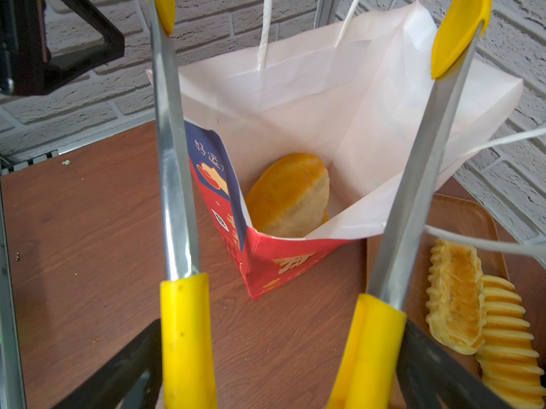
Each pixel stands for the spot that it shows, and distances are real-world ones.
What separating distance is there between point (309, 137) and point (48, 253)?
39.5 centimetres

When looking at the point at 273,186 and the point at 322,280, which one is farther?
the point at 322,280

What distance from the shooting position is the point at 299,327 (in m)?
0.32

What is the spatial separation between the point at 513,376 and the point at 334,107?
378mm

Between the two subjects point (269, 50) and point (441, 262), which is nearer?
point (269, 50)

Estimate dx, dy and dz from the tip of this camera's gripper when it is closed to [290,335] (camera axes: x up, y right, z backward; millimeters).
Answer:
(-116, 20, -215)

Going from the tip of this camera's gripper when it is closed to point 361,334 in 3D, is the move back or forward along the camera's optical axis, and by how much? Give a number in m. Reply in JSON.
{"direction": "back", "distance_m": 0.024}

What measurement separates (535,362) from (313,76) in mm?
420

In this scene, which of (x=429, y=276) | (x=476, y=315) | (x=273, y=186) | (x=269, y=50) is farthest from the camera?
(x=429, y=276)

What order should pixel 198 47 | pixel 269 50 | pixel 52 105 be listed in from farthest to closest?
1. pixel 198 47
2. pixel 52 105
3. pixel 269 50

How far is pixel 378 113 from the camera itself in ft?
0.77

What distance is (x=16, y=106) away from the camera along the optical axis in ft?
1.37

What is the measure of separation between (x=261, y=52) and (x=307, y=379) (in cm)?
33.8

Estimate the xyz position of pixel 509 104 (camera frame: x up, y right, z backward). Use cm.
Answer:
(6.1, 15.4, -14.2)

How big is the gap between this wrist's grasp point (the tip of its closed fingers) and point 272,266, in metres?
0.09

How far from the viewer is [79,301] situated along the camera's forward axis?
0.32 m

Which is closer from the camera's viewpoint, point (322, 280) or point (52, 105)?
point (322, 280)

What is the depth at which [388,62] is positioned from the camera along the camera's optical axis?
0.664 feet

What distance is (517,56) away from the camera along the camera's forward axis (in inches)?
12.35

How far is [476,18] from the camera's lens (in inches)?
3.22

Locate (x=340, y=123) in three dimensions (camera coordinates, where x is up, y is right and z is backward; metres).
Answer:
(0.090, 0.081, -0.270)

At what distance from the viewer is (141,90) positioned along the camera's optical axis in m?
0.52

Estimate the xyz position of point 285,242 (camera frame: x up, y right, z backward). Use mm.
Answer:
(-19, 7, -126)

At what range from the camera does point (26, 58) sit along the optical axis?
4.81 inches

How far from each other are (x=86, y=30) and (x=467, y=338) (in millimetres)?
720

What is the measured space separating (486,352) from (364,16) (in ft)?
1.32

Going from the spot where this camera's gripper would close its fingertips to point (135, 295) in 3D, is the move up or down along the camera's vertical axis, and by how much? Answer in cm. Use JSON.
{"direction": "down", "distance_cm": 6.7}
